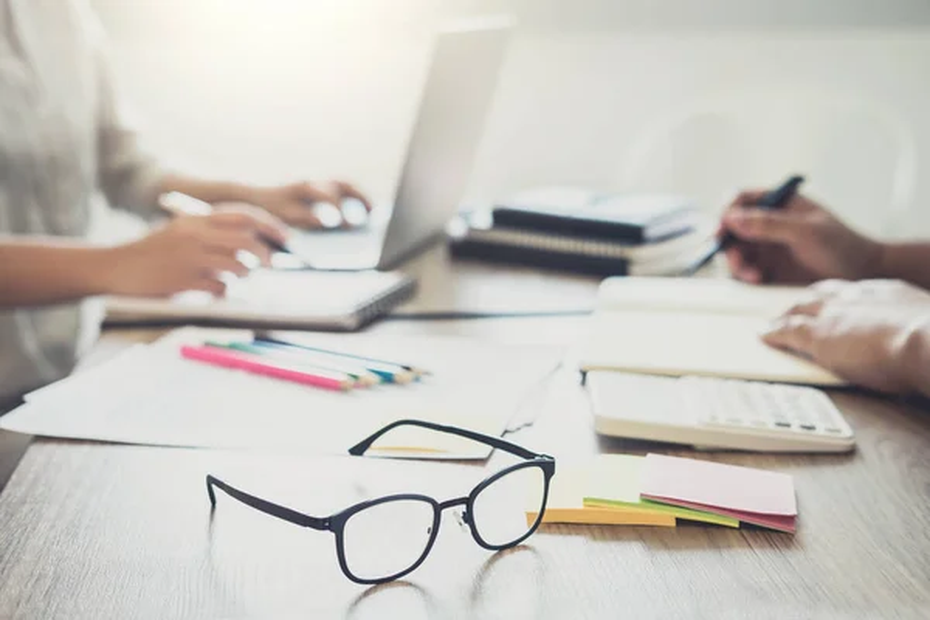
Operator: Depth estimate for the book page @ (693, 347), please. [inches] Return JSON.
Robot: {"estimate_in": 33.4}
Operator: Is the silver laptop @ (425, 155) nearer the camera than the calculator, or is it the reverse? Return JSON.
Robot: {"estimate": "calculator"}
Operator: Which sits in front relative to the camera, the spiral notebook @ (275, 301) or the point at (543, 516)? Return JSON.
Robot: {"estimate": "point at (543, 516)"}
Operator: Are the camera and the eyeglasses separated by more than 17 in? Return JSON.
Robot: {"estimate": true}
